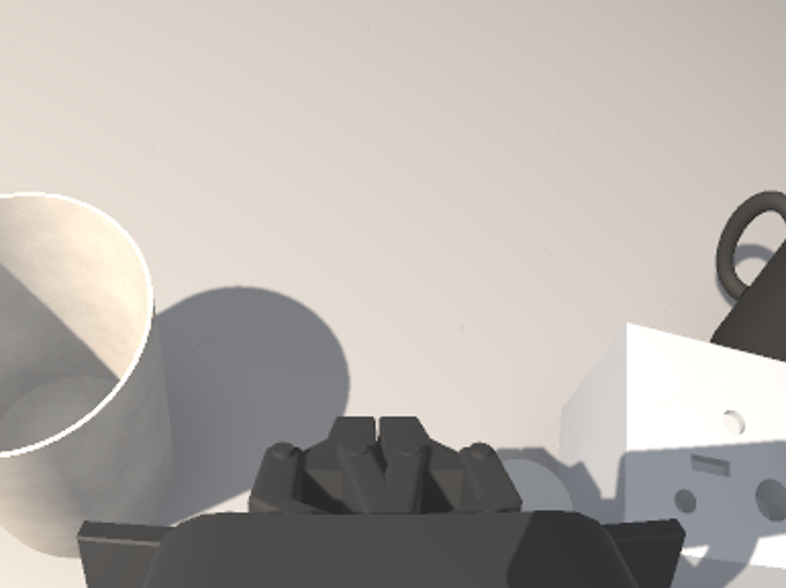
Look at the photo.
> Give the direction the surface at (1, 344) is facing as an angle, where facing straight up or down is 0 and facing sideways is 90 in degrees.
87°
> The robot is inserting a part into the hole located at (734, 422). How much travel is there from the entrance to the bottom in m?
0.004 metres
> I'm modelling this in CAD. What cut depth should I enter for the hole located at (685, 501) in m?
0.010 metres
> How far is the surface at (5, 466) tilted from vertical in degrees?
0°
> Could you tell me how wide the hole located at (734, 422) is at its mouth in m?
0.010 metres
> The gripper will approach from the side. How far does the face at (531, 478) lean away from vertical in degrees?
90°
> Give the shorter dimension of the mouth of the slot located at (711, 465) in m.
0.006 metres
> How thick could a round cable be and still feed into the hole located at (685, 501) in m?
0.009 metres
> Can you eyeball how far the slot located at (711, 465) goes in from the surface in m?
0.004 metres
